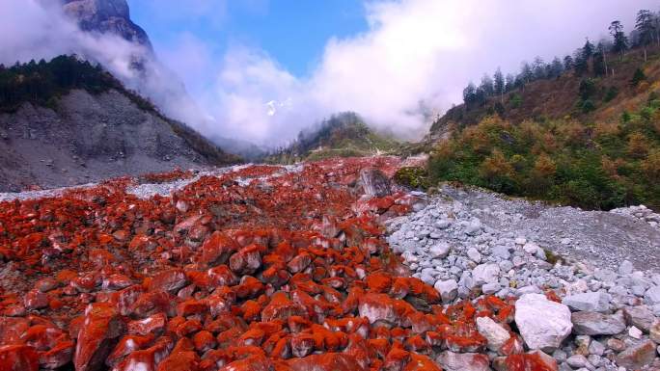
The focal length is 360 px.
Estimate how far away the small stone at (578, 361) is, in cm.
605.5
